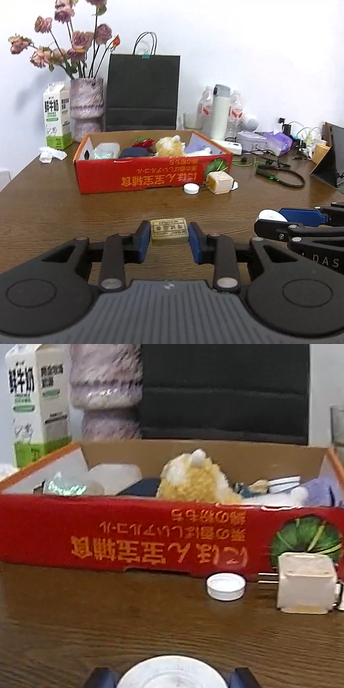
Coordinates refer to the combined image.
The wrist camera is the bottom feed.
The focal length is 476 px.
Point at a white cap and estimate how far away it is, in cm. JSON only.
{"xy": [225, 585], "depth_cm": 36.8}
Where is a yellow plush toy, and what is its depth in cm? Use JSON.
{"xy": [194, 477], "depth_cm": 37.2}
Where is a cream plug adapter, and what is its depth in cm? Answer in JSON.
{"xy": [306, 590], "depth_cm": 33.8}
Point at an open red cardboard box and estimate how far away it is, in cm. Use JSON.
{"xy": [140, 541], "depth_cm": 39.4}
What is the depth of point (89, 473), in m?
0.571
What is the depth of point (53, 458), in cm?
53.9
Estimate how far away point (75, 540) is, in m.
0.406
